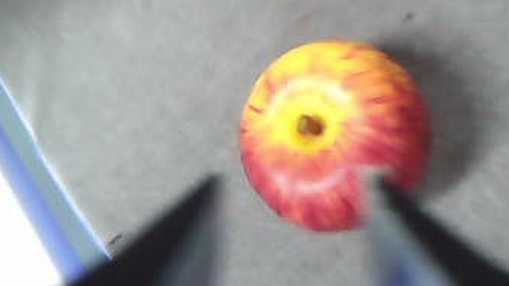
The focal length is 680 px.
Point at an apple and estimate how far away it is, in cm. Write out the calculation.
Position in the image: (336, 111)
Edges: (253, 184), (412, 79)
Size in pixels = √((412 - 253)² + (184 - 79)²) = 191 px
Real size ≈ 7.2 cm
Depth = focal length × real size / size in pixels = 680 × 7.2 / 191 = 25.6 cm
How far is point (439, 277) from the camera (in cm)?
8.5
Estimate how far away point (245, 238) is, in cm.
10.0
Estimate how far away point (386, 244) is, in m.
0.109
